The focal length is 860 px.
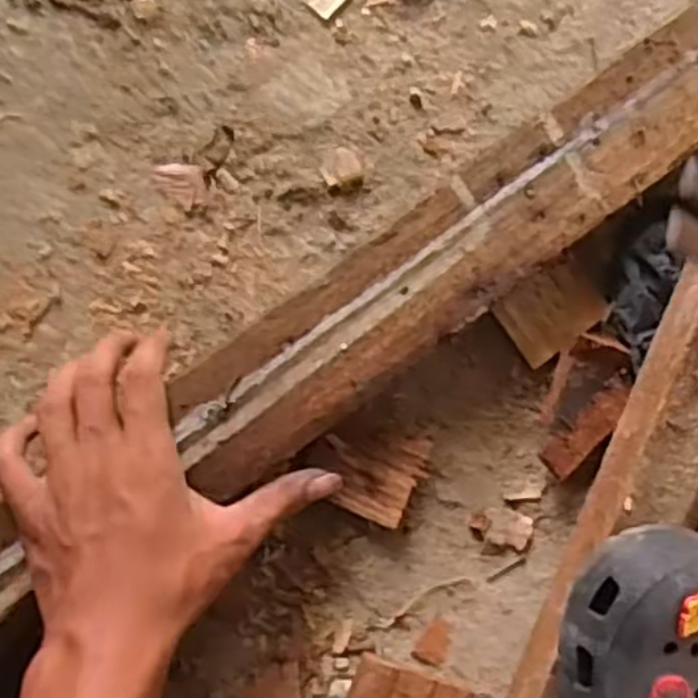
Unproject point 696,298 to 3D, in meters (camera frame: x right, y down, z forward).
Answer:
(0.180, -0.026, 0.437)

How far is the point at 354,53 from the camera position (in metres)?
0.49

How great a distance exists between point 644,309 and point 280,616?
0.869 feet

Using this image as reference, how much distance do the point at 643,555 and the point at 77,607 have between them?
25.0 centimetres

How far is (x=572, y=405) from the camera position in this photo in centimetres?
46.9

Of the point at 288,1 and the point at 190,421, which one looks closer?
the point at 190,421

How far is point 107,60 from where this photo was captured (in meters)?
0.49

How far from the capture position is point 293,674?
0.47 meters

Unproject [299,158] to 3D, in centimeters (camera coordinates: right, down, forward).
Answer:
(-2.7, -10.7, 48.7)

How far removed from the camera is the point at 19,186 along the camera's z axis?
48.5cm

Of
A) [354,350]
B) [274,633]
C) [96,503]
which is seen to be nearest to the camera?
[96,503]

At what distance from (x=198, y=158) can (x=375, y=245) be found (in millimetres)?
124

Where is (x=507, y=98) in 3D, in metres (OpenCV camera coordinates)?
(0.091, -0.143, 0.490)

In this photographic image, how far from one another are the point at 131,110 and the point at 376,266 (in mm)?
171

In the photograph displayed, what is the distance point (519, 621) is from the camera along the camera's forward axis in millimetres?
479

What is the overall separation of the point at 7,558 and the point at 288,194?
236mm

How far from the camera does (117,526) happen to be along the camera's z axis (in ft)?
1.28

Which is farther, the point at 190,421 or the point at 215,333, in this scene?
the point at 215,333

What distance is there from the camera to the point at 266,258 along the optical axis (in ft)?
1.59

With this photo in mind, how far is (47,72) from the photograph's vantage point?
19.31 inches

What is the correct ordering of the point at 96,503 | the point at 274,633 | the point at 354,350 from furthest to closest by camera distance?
the point at 274,633
the point at 354,350
the point at 96,503

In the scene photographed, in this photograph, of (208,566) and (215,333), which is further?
(215,333)

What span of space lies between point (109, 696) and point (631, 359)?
306 millimetres
